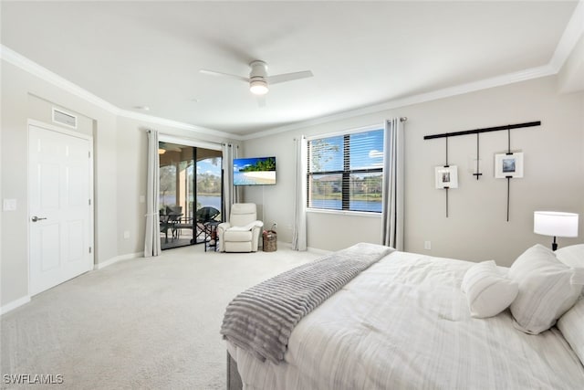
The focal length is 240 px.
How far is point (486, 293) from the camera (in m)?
1.266
